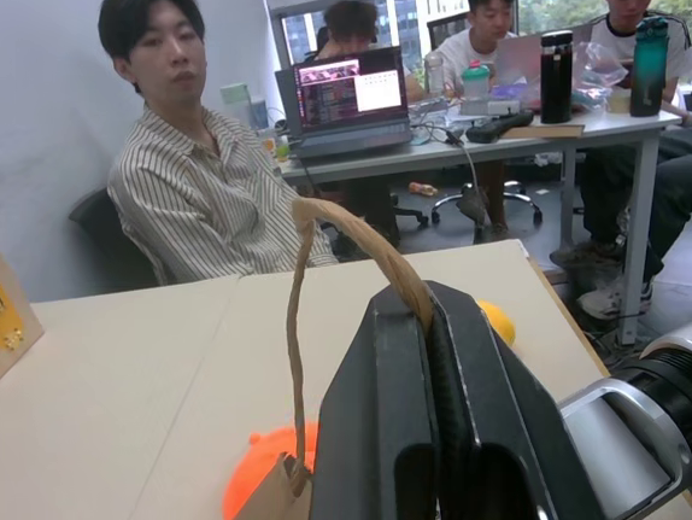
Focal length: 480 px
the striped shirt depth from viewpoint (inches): 37.7
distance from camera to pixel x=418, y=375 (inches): 2.6
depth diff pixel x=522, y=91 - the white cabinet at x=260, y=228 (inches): Can't see any white cabinet.
